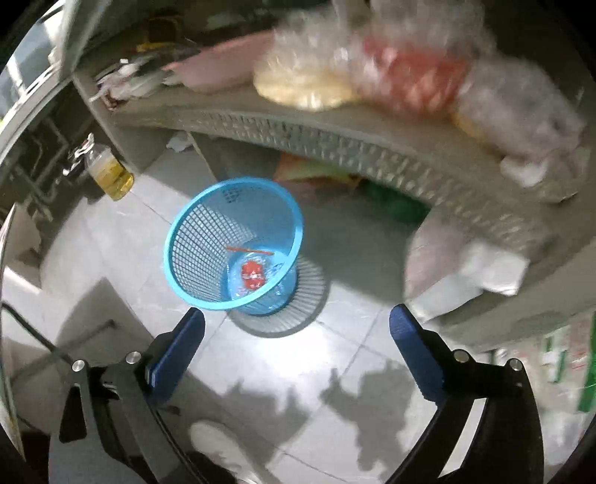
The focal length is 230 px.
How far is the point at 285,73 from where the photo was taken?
0.246 metres

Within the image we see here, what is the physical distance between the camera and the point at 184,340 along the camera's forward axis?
79mm

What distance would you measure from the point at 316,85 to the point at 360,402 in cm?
55.4

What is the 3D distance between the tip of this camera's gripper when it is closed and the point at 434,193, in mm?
198

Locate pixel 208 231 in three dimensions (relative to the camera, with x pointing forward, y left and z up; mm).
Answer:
(460, 184, 31)

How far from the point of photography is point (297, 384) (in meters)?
0.420

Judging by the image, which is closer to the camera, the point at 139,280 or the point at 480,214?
the point at 480,214

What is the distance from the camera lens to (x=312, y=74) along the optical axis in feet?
0.728

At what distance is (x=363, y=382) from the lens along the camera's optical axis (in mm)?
402

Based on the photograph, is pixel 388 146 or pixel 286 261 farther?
pixel 286 261

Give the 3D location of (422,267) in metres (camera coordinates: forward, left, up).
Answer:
(0.413, -0.256, -0.043)

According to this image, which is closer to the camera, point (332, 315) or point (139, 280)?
point (332, 315)

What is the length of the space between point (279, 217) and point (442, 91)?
0.388m

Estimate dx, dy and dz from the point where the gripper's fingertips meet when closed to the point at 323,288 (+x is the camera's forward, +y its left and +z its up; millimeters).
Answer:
(387, -62, -61)

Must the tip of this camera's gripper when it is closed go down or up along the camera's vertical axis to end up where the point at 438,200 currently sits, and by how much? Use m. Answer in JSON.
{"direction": "up", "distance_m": 0.088}

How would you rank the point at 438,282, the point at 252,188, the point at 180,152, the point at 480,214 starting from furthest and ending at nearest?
the point at 180,152, the point at 252,188, the point at 438,282, the point at 480,214

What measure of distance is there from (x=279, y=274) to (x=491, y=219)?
275 millimetres

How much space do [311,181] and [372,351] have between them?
42.5cm

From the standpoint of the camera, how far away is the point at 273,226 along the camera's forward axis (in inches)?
20.71

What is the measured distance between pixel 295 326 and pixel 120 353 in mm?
551

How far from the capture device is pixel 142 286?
0.589 m

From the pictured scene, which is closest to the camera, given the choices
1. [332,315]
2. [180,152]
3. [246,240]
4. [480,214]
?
[480,214]

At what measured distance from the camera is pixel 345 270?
528mm

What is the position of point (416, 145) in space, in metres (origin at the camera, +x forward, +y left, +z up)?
(0.192, -0.122, 0.102)

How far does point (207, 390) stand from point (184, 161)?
0.867m

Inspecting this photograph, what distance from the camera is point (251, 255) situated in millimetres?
552

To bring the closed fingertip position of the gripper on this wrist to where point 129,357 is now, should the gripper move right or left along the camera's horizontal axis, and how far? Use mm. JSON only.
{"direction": "left", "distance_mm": 56}
